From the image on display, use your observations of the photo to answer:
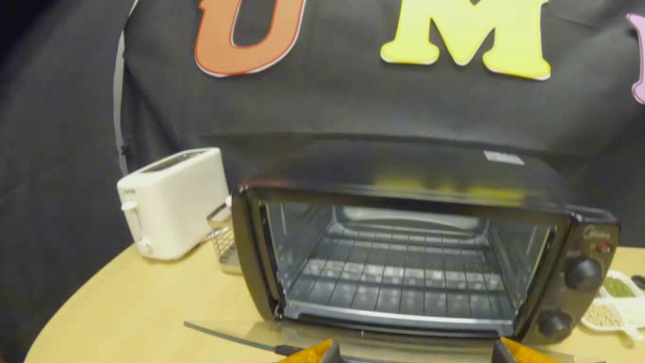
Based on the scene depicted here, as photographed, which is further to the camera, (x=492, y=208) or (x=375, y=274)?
(x=375, y=274)

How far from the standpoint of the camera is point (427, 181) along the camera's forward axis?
24.9 cm

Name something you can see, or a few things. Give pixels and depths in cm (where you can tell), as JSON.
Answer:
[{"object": "table", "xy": [115, 338]}, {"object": "rack", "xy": [400, 272], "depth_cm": 35.9}]

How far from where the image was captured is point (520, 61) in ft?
1.576

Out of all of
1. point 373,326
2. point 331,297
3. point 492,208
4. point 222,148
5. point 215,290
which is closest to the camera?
point 492,208

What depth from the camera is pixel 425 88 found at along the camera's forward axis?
55.6cm

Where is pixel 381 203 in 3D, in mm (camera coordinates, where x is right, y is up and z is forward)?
(44, -19, 224)

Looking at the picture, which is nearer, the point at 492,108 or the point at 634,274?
the point at 634,274

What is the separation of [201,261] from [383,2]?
657 mm

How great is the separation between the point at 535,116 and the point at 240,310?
0.646m

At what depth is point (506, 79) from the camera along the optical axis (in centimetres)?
49.9

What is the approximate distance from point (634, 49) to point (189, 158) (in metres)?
0.995

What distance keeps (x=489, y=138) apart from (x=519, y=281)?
394 mm

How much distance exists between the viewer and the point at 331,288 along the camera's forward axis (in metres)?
0.327

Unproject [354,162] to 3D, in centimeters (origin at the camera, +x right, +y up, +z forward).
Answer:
(3.3, 2.2, 32.0)

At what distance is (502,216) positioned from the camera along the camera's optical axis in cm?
19.4

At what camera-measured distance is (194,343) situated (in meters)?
0.301

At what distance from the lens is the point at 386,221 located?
0.454 metres
